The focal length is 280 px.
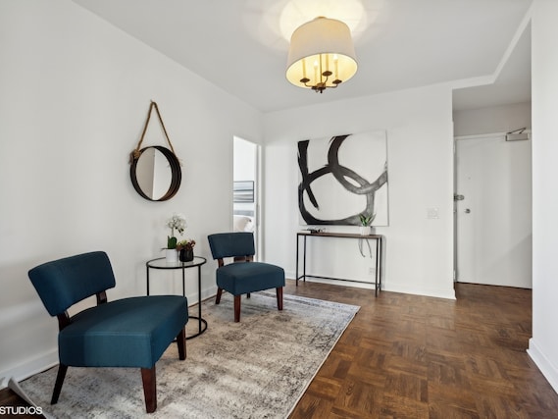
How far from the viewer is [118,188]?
7.76ft

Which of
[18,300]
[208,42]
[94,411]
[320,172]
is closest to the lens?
[94,411]

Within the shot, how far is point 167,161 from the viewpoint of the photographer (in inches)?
110

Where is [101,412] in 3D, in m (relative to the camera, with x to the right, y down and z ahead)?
(-0.94, 1.07, 1.47)

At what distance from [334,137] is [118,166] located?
9.05 feet

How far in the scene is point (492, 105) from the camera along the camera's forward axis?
3.92 metres

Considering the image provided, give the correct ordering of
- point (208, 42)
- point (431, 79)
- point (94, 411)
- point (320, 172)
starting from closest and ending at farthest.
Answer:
point (94, 411) < point (208, 42) < point (431, 79) < point (320, 172)

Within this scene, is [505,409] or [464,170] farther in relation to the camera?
[464,170]

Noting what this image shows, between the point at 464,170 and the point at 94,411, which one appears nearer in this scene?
the point at 94,411

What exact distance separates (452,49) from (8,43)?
349cm

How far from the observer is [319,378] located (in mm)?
1797

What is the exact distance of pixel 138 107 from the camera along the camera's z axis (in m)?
2.55

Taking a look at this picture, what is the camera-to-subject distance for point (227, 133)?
3693 millimetres

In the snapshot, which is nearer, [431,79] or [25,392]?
[25,392]

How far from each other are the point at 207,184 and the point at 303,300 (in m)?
1.77

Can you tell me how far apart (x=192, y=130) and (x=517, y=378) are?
344 centimetres

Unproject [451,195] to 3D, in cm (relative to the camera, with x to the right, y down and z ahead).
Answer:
(205, -16, 337)

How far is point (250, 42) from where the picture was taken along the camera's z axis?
8.36 feet

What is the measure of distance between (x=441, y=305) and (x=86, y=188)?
364 cm

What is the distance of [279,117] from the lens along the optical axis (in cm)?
439

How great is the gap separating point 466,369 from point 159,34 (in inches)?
139

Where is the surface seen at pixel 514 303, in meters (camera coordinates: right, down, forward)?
(2.67, 1.07, 3.23)

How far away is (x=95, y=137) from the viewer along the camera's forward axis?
220cm
